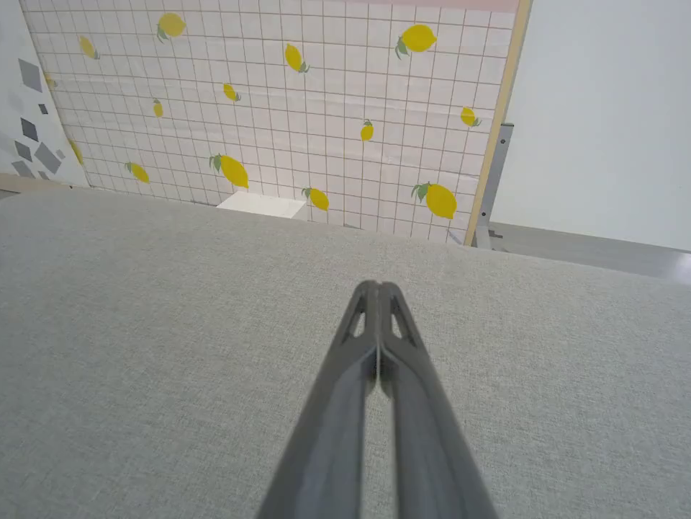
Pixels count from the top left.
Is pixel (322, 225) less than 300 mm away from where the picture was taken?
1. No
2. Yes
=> 1.
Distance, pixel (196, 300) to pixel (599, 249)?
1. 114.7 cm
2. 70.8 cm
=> 1.
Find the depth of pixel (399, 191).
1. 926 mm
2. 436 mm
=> 1.
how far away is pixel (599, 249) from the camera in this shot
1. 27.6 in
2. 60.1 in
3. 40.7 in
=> 3.
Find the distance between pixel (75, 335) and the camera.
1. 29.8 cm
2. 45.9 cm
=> 1.
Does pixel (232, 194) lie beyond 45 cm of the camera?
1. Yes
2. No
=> 1.
